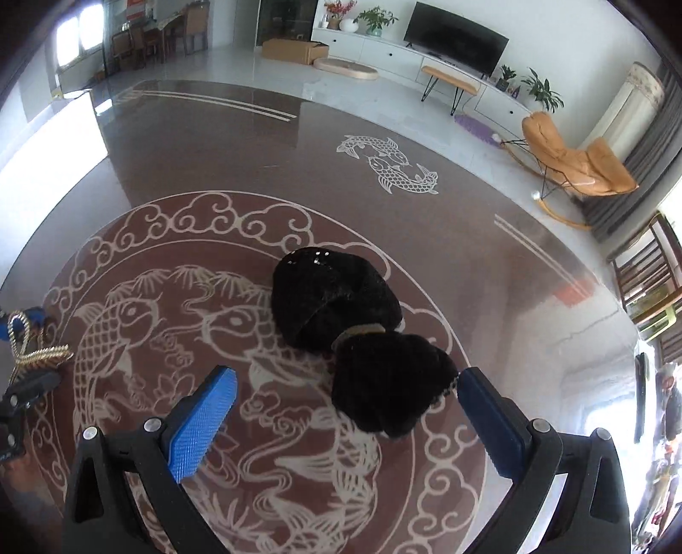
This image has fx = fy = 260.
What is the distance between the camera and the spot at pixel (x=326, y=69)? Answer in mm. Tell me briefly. The spot at pixel (x=326, y=69) appears at a camera distance of 1696 millimetres.
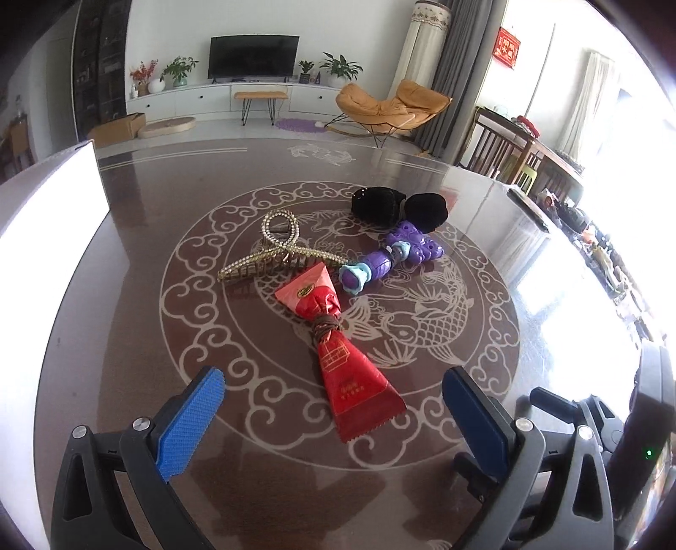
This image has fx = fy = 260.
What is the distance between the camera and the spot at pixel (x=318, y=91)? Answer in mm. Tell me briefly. The spot at pixel (x=318, y=91) appears at a camera distance of 1977 millimetres.
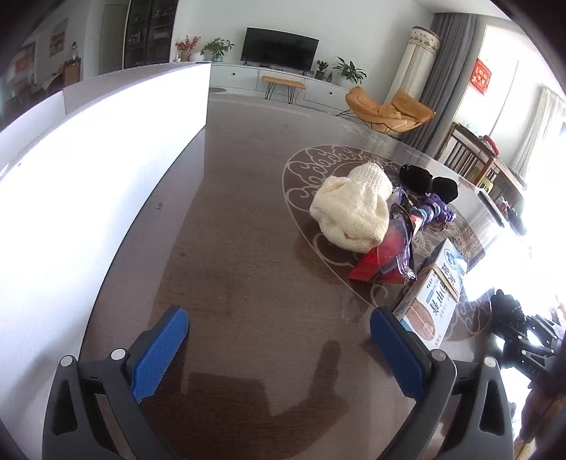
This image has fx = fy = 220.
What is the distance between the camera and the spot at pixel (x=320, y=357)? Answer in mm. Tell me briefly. The spot at pixel (x=320, y=357) appears at a camera distance of 115 millimetres.
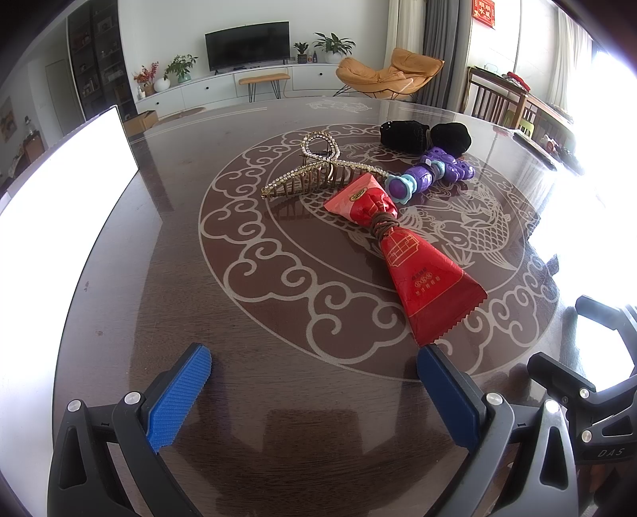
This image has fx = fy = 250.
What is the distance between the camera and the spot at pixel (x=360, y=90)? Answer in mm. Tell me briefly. The spot at pixel (x=360, y=90) appears at a camera distance of 1419 millimetres.
